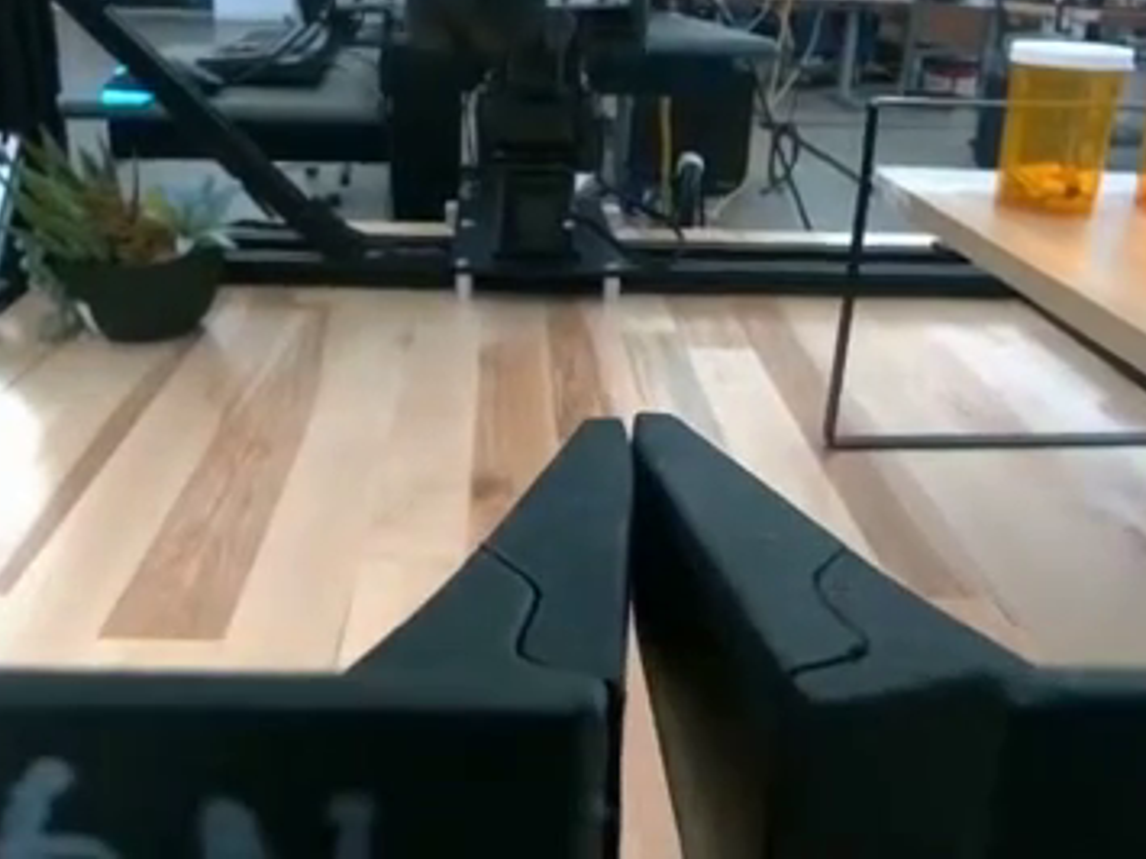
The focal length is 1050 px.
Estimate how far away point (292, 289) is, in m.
0.679
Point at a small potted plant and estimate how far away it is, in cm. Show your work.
Location: (124, 243)
Opposite edges: (21, 219), (222, 280)
Apparent size = √((222 − 21)² + (280 − 219)²) = 210 px
Physical size ≈ 12.3 cm
Depth = focal length × physical size ÷ apparent size = 1050 × 12.3 ÷ 210 = 61.5 cm
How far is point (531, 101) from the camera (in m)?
0.717
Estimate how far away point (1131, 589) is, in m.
0.416
